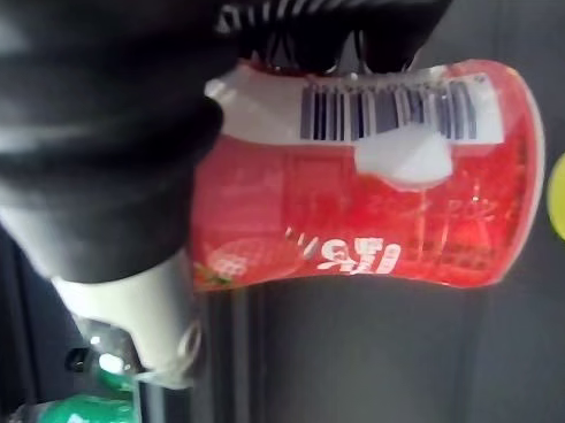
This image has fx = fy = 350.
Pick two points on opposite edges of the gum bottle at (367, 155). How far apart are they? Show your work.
True size ≈ 5.0 cm
Opposite edges: (366, 76), (369, 274)
Apparent size = sqrt((369 - 366)^2 + (274 - 76)^2) = 198 px
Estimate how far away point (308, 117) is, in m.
0.082
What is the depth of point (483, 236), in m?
0.080
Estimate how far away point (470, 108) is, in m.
0.079
